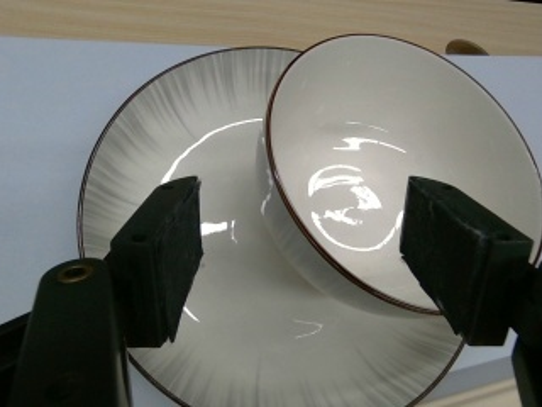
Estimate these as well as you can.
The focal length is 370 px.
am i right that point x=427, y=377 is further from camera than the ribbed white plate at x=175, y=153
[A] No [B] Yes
[A]
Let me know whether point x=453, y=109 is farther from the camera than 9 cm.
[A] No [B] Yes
[B]
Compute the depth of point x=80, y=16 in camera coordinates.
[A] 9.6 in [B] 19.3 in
[A]
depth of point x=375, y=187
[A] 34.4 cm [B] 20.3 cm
[B]
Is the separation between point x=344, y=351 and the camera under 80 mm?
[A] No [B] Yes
[A]
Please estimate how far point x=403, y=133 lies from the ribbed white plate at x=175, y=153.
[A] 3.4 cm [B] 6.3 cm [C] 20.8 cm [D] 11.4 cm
[D]
